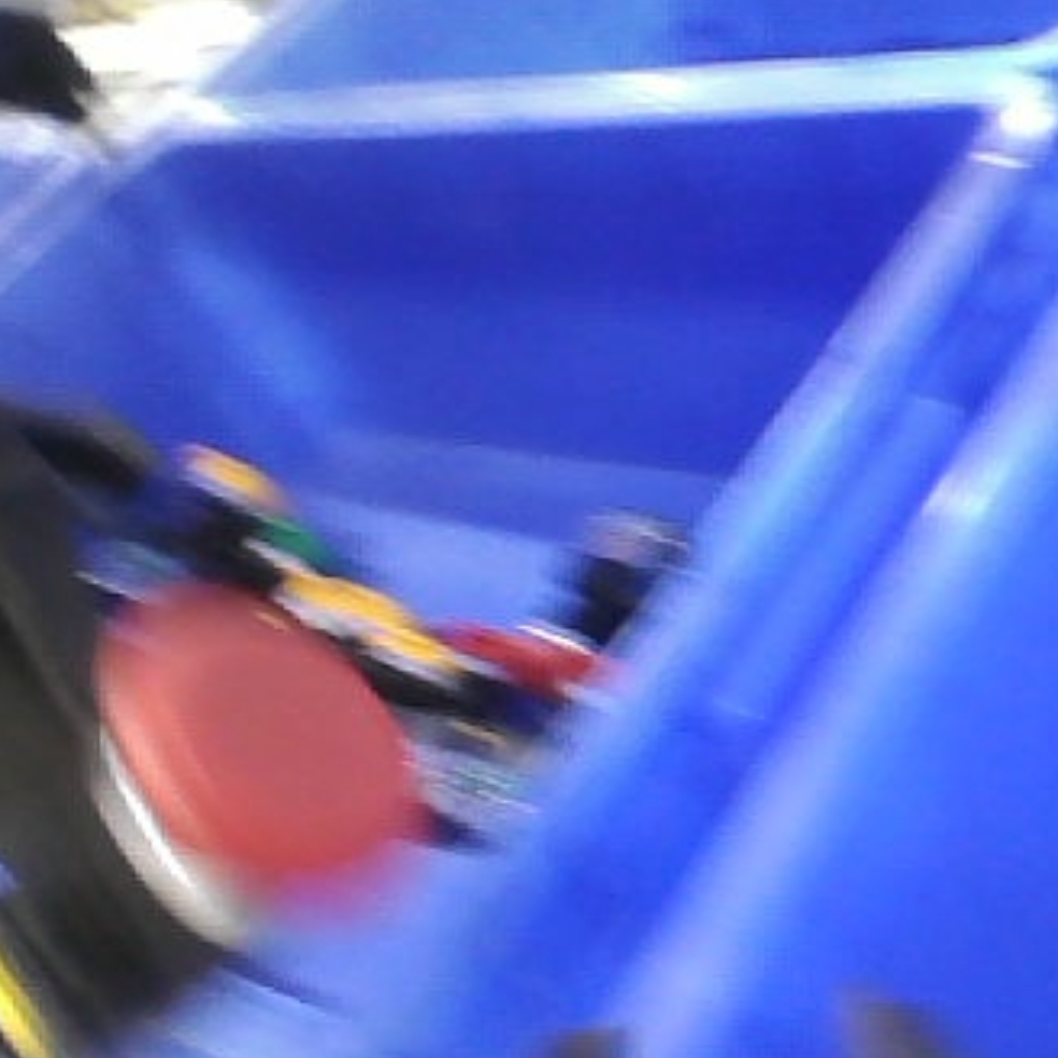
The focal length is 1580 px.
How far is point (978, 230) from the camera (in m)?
0.377
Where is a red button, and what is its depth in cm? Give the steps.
Location: (266, 753)
Opposite edges: (174, 590), (332, 871)
Apparent size = √((332 − 174)² + (871 − 590)²) = 322 px
Real size ≈ 3.9 cm
Depth = focal length × real size / apparent size = 1580 × 3.9 / 322 = 19.1 cm
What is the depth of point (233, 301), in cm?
67.6
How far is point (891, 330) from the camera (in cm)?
35.4
